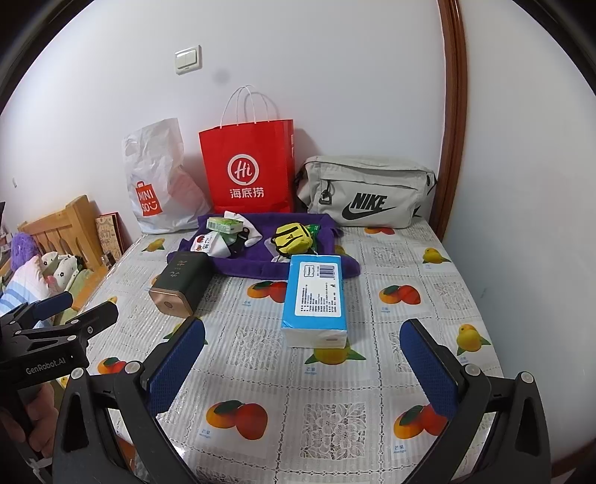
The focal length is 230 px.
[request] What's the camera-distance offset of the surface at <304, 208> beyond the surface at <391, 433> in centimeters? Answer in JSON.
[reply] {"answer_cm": 47}
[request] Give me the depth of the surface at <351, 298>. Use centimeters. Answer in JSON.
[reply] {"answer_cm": 40}
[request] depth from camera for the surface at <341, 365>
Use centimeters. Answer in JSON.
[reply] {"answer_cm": 30}
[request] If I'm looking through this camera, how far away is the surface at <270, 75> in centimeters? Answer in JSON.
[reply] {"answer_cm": 50}
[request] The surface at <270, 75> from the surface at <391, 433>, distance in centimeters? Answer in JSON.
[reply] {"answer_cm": 81}
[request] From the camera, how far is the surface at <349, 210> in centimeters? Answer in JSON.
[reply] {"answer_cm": 57}
